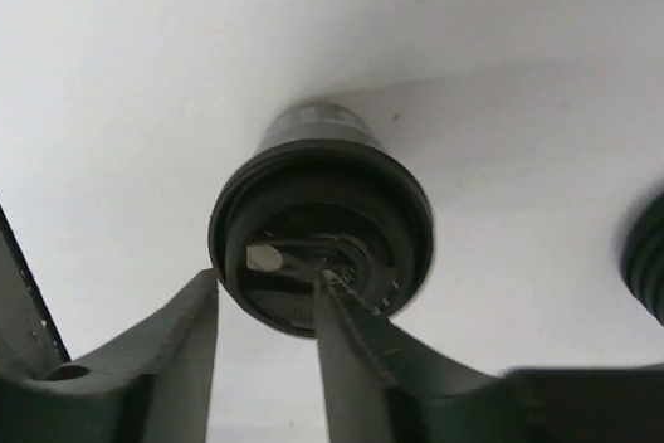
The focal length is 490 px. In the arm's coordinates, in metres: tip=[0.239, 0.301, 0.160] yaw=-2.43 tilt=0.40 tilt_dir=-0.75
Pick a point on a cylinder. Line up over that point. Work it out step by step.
Cylinder: pixel (321, 204)
Where the gripper would land: (271, 222)
Error right in the picture ≈ 0.018 m
Error up in the picture ≈ 0.009 m
Picture right, in the arm's axes = (cos(yaw), sin(yaw)) = (cos(-2.43), sin(-2.43)) = (-0.757, -0.653)
Picture up, in the arm's axes = (-sin(yaw), cos(yaw)) = (0.653, -0.757)
Move = error right × picture right + error up × picture up = 0.018 × (-0.757, -0.653) + 0.009 × (0.653, -0.757) = (-0.008, -0.019) m
Target = tip + move = (0.239, 0.301) + (-0.008, -0.019) = (0.231, 0.282) m
Length of the move = √((-0.008)² + (-0.019)²) = 0.021 m
Lined up to begin with (within 0.02 m)? 0.021 ≥ 0.02, so no
